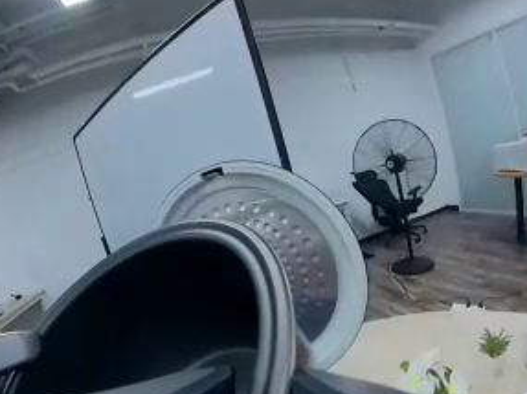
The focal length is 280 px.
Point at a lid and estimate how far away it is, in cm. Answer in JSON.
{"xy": [278, 204], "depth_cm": 27.7}
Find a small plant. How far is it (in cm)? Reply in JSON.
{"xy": [494, 345], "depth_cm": 41.1}
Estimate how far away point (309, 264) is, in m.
0.281
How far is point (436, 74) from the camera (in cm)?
336.1
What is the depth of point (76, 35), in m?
2.183
